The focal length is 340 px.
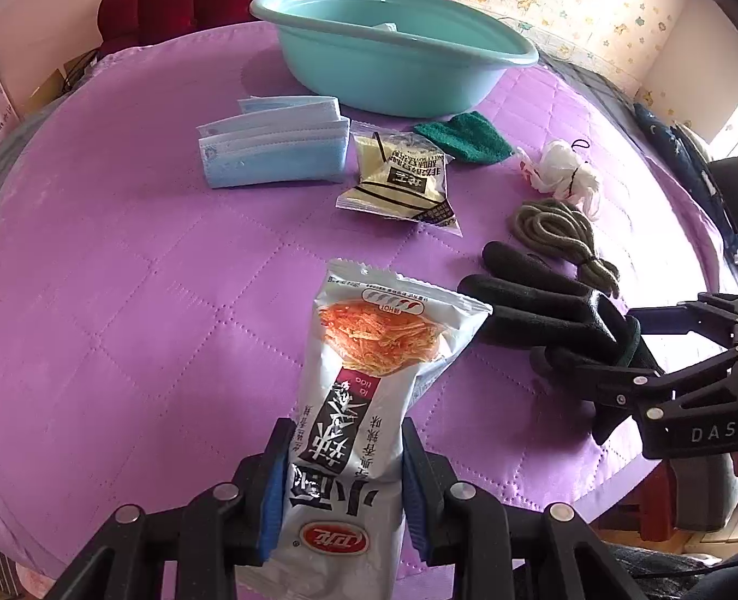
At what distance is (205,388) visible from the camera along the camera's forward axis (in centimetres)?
15.0

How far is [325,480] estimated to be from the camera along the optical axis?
87 mm

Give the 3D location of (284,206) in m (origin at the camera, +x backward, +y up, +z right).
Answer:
(-0.208, 0.062, -0.053)

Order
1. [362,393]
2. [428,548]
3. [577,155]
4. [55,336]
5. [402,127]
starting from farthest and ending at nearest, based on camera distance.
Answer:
[402,127] → [577,155] → [55,336] → [362,393] → [428,548]

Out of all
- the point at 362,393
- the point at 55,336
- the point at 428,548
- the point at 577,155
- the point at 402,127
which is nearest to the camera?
the point at 428,548

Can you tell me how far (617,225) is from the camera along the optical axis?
25.8 centimetres

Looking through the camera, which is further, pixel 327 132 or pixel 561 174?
pixel 561 174

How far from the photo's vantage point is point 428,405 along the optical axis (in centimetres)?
16.5

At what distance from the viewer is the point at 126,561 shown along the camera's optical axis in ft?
0.125

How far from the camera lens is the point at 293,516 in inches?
3.20

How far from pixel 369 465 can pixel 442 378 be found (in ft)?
0.299

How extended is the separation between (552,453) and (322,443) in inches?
5.81

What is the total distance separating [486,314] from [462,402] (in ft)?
0.202

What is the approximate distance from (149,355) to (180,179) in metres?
0.133

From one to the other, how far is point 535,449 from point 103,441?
241 millimetres

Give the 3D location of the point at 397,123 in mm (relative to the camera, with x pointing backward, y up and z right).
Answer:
(-271, 159, 27)

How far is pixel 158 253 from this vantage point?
17.9cm

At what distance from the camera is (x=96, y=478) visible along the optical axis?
115 mm

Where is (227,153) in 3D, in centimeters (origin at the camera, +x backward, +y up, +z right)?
(-18.9, 9.7, -8.8)

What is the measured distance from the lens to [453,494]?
0.070 m

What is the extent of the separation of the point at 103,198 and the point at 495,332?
0.287 meters

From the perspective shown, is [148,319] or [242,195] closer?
[148,319]

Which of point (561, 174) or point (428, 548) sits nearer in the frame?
point (428, 548)
